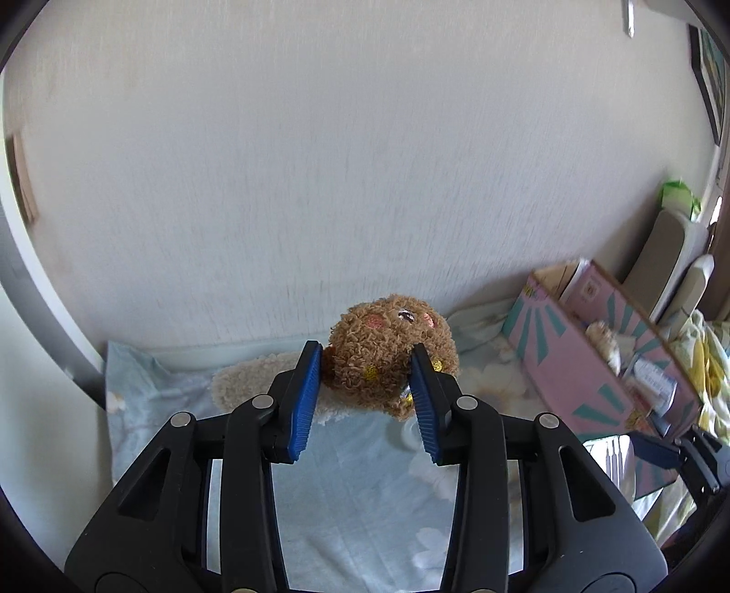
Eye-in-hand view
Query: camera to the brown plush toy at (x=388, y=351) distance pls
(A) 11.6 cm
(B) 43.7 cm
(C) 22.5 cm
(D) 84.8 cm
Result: (A)
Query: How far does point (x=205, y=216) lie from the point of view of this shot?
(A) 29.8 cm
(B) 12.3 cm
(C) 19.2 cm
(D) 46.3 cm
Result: (C)
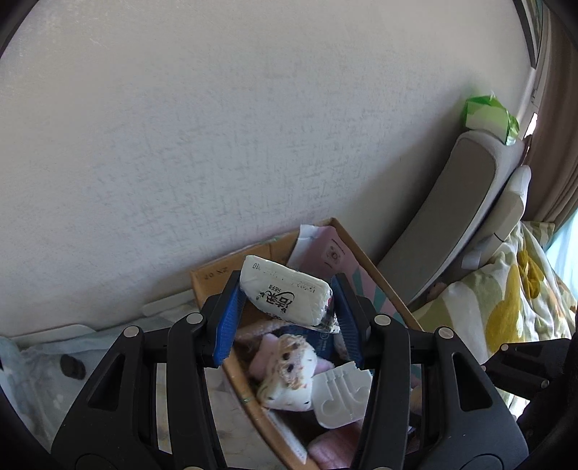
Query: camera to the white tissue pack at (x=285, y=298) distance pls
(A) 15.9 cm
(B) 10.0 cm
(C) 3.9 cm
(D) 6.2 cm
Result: (B)
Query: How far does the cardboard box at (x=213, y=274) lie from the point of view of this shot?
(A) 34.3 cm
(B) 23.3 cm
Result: (B)
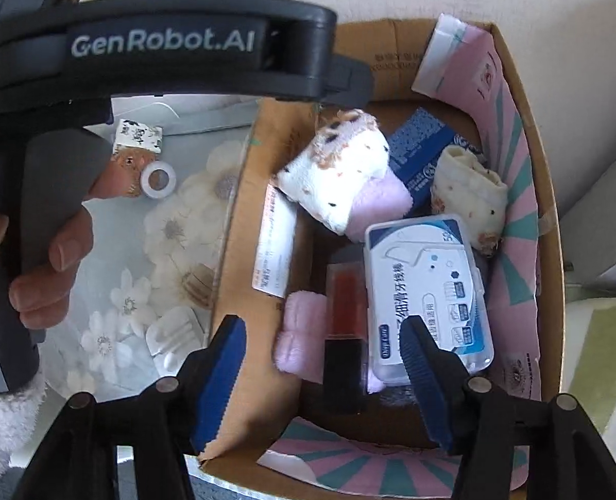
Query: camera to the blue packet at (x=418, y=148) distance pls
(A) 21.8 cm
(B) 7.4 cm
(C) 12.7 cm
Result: (A)
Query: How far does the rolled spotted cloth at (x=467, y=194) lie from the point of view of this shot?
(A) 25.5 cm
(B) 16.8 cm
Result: (B)
